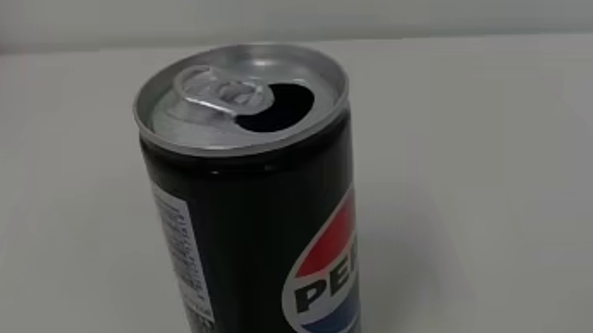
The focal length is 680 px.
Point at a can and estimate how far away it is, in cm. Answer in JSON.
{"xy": [250, 175], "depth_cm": 14.8}
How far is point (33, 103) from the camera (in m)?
0.396
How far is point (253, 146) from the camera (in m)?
0.144
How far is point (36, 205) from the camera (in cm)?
31.2
